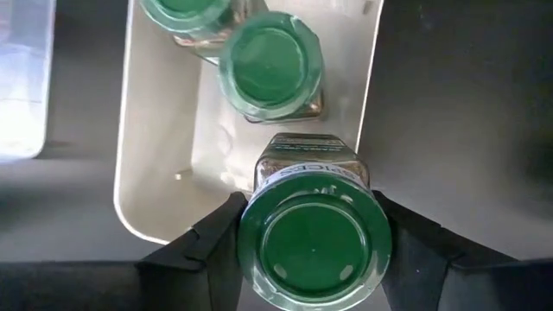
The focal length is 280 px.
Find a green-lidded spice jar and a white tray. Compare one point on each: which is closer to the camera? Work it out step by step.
Green-lidded spice jar: pixel (271, 67), depth ≈ 11.4 cm
White tray: pixel (185, 134), depth ≈ 22.2 cm
Depths: 11.4 < 22.2
Answer: green-lidded spice jar
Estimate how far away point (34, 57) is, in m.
0.261
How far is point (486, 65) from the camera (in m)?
0.200
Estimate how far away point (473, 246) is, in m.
0.064
